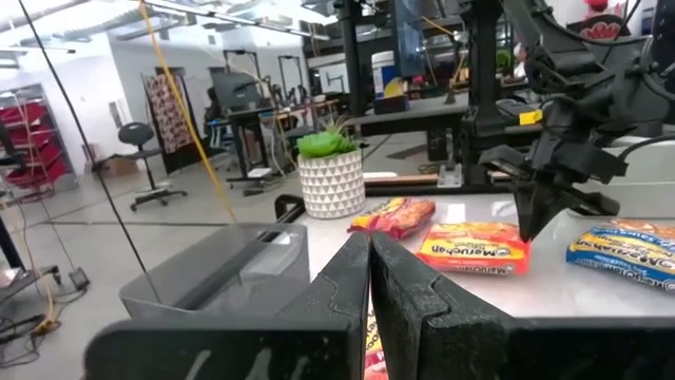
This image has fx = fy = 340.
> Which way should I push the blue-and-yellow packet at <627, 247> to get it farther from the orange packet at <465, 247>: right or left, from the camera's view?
Right
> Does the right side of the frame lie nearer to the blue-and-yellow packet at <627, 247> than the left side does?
Yes
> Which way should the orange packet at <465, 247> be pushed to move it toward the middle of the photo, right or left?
Left
